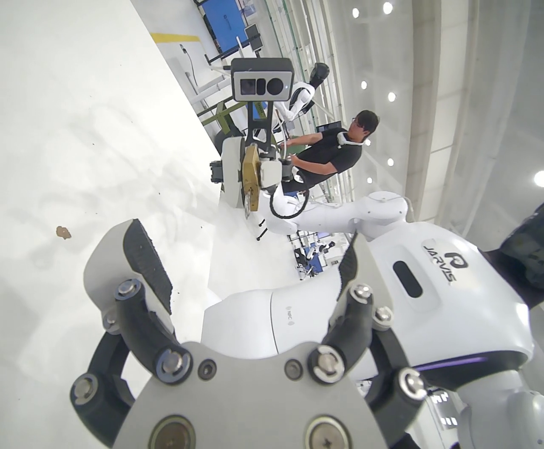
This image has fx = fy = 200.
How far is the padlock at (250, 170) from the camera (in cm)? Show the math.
True span: about 5.4 cm
Endpoints: (250, 145), (251, 211)
Span in the image = sqrt((251 - 250)^2 + (211 - 145)^2) = 66 px
Depth = focal length * true span / span in the image = 200 * 5.4 / 66 = 16.4 cm
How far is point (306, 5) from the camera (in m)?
3.939
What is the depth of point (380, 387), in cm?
6.4
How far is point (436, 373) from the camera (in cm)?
29.1
